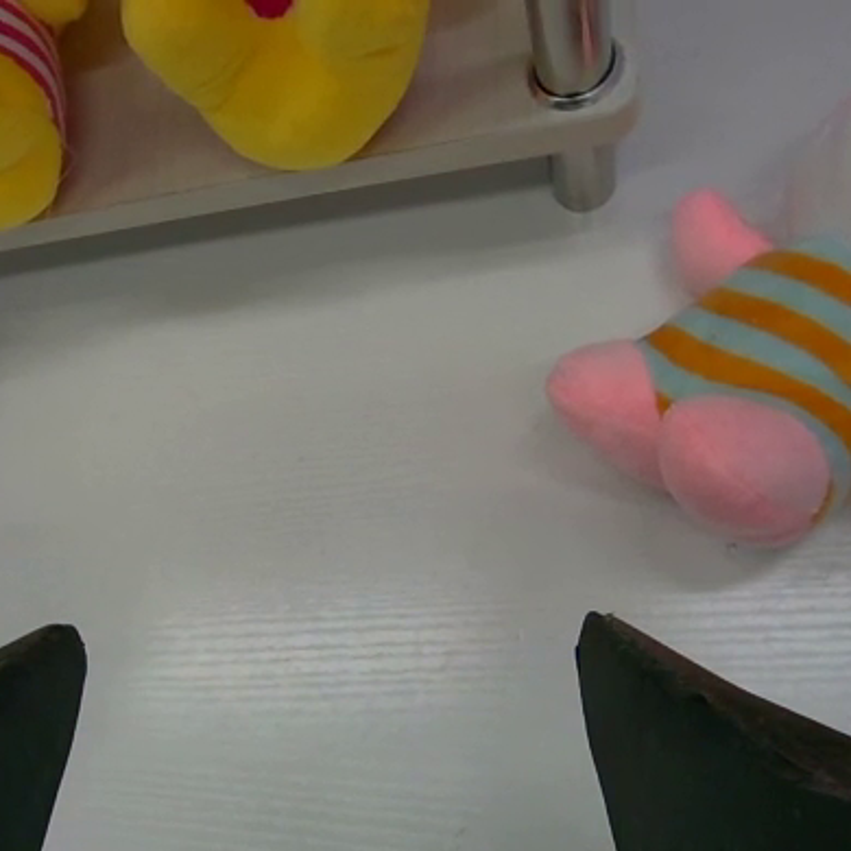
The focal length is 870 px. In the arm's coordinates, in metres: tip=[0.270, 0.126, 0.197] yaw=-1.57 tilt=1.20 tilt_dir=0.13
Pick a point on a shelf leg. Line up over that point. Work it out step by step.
Shelf leg: pixel (572, 44)
Going straight down, the gripper lands at: (501, 721)
Gap right in the image ≈ 0.050 m
Gap up in the image ≈ 0.191 m
Image right, in the arm's axes = (cos(yaw), sin(yaw)) = (cos(-1.57), sin(-1.57)) = (0.001, -1.000)
Image up, in the arm's axes = (-sin(yaw), cos(yaw)) = (1.000, 0.001)
Move = gap right · image right + gap up · image up = 0.050 · (0.001, -1.000) + 0.191 · (1.000, 0.001) = (0.191, -0.050) m
New position = tip + move = (0.270, 0.126) + (0.191, -0.050) = (0.461, 0.076) m
Distance to move = √(0.191² + (-0.050)²) = 0.197 m
Lined up before the move (within 0.02 m)? 0.197 ≥ 0.02, so no
